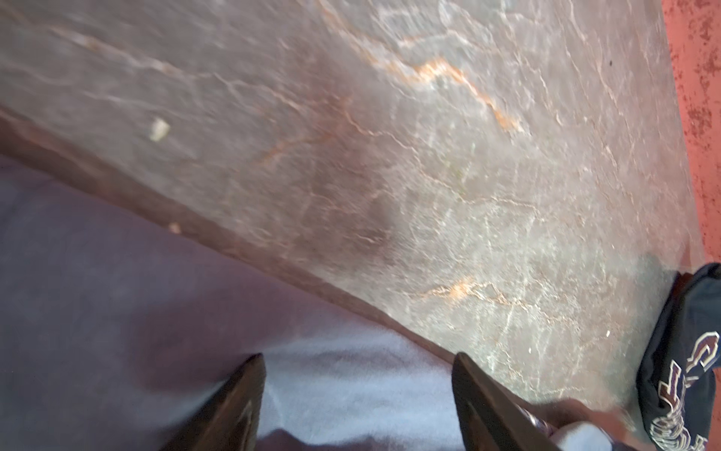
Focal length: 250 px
<question>If I'm the end effector, what's the offset to the grey-blue cloth located at (133,317) from my fingertips in cm?</question>
<answer>6.8 centimetres to the left, then 2.9 centimetres up, then 0.3 centimetres back.</answer>
